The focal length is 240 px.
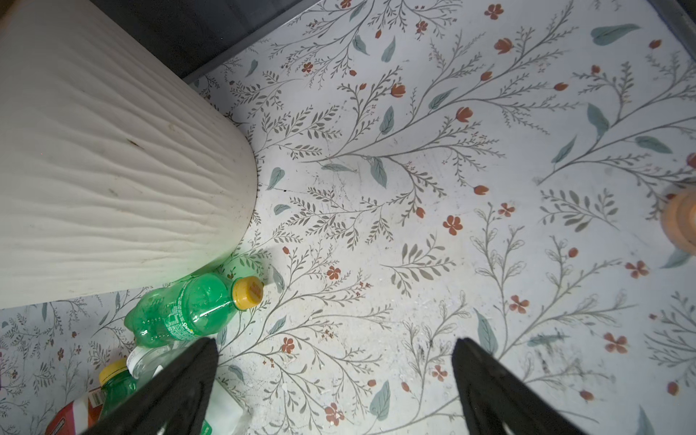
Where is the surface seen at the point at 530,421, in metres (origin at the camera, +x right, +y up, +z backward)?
(0.051, -0.051, -0.064)

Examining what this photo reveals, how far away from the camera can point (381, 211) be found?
25.7 cm

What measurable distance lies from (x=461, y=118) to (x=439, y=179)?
62mm

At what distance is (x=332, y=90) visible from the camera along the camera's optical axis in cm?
30.2

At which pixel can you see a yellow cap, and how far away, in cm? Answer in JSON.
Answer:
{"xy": [248, 292], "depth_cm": 24.6}

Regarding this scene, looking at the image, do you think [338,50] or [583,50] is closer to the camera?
[583,50]

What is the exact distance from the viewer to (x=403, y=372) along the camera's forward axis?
225 millimetres

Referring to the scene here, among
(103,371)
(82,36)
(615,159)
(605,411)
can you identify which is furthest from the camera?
(103,371)

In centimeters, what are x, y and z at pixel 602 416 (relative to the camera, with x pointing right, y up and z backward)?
(19.5, -13.9, -17.8)

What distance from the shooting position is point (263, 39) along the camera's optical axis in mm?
356

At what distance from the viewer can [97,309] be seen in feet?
1.247

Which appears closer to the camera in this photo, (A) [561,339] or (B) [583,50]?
(A) [561,339]

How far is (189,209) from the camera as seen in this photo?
0.731 feet

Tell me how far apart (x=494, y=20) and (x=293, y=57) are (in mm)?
236

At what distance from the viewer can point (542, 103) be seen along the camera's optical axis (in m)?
0.223

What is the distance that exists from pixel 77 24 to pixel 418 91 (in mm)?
274

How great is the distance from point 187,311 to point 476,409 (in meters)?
0.254

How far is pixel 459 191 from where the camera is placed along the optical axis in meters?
0.235
